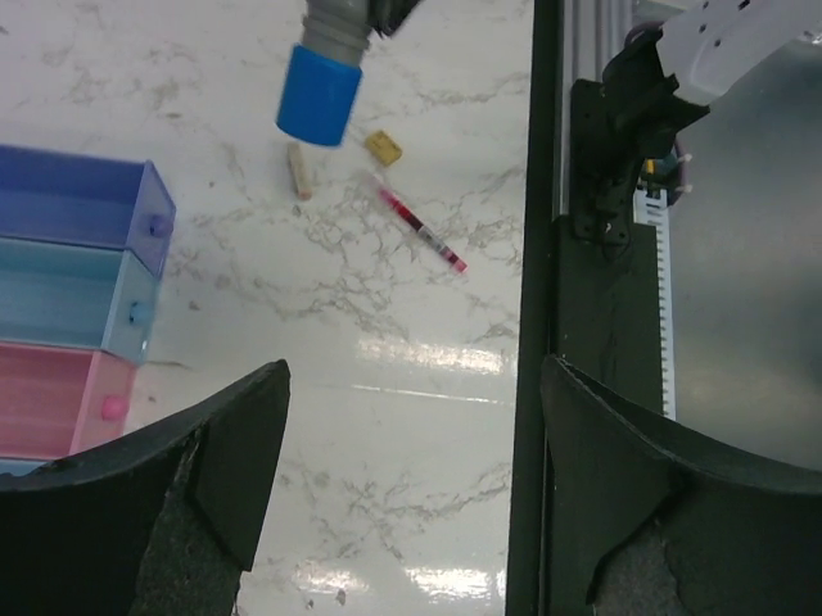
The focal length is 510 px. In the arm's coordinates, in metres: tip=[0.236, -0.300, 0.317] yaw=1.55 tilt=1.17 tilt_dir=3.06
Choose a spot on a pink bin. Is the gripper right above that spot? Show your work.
Pink bin: at (64, 397)
Where the gripper would land: (364, 430)
Offset right in the image ~ -0.240 m
Offset up in the image ~ 0.023 m
Image right, in the arm's axes = (cos(yaw), sin(yaw)) = (cos(1.55), sin(1.55)) = (0.021, 1.000)
Image up, in the arm's axes = (-sin(yaw), cos(yaw)) = (-1.000, 0.021)
Move = offset right * image right + offset up * image up = -0.240 * (0.021, 1.000) + 0.023 * (-1.000, 0.021) = (-0.028, -0.240) m
New position = tip + move = (0.236, -0.300) + (-0.028, -0.240) = (0.208, -0.540) m
Length of the move = sqrt((-0.028)**2 + (-0.240)**2) = 0.242 m
Lined up (within 0.02 m)? 0.242 >= 0.02, so no
